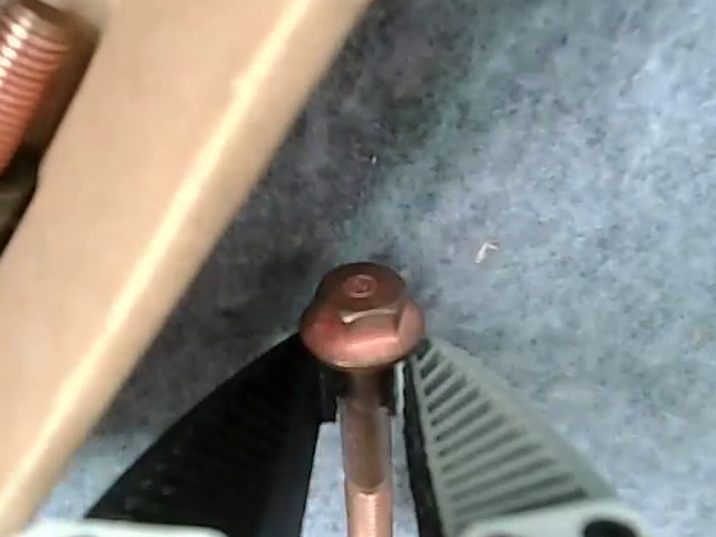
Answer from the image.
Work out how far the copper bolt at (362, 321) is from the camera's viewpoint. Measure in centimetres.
10.8 centimetres or so.
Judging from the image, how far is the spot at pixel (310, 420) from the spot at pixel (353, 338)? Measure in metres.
That's roughly 0.016 metres.
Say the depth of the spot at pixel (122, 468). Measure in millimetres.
Roughly 154 millimetres from the viewpoint.
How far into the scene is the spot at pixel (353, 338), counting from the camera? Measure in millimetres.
About 108 millimetres from the camera.
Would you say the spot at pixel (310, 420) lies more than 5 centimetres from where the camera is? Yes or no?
Yes.
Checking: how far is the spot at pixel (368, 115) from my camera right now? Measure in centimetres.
Approximately 10.8 centimetres.
